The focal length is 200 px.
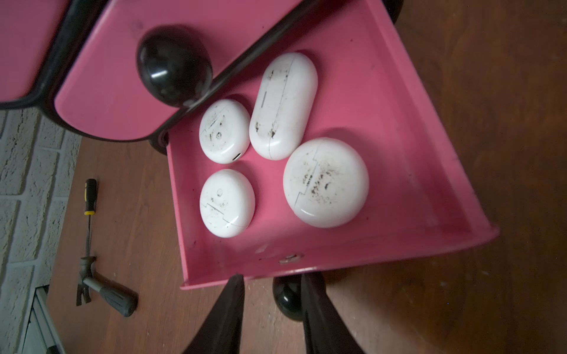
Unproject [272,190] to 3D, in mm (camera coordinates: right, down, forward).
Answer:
(-3, 11, 146)

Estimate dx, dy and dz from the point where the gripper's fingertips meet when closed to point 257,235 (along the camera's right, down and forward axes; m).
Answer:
(-0.015, -0.008, 0.053)

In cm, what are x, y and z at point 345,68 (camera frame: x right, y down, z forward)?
(4.4, -6.2, 12.5)

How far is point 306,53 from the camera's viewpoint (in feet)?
0.453

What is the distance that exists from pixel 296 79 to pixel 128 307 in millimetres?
297

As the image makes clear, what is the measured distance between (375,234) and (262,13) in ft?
0.383

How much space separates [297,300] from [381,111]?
0.110 m

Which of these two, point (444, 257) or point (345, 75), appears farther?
point (345, 75)

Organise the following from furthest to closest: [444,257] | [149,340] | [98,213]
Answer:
[98,213] → [149,340] → [444,257]

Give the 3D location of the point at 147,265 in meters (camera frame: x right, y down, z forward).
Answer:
(-0.154, 0.102, 0.239)

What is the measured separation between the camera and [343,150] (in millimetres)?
104

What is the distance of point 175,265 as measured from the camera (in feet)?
0.694

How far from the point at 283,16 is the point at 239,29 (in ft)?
0.068

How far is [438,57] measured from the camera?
0.365 feet

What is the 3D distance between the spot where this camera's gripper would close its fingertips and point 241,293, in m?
0.021

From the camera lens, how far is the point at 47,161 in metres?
0.490

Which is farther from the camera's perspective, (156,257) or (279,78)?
(156,257)

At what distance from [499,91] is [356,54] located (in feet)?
0.236

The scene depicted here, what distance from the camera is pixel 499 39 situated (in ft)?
0.326

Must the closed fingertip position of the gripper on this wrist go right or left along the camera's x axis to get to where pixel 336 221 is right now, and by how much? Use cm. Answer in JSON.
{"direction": "right", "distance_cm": 3.1}

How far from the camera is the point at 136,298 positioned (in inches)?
9.62

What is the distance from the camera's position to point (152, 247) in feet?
0.782

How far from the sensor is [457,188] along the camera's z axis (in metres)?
0.076

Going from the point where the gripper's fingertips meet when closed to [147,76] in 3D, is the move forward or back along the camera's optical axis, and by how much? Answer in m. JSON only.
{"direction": "back", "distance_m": 0.018}

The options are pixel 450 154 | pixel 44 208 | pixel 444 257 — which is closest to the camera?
pixel 450 154

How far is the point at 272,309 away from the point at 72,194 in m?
0.517
